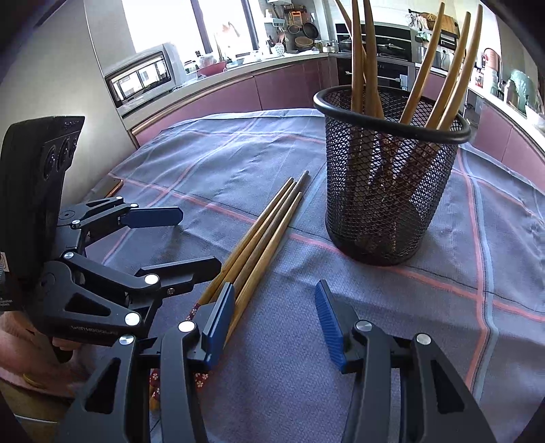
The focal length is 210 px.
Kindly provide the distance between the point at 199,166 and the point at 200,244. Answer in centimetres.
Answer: It's about 13.5 centimetres.
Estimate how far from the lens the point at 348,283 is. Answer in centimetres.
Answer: It's about 12.2 centimetres away.
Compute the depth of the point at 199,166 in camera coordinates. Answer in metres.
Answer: 0.251 metres from the camera.
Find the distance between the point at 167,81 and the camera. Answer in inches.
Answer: The camera is 24.4 inches from the point at 167,81.
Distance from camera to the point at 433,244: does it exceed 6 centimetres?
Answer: yes
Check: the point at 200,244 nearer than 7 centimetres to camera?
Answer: no
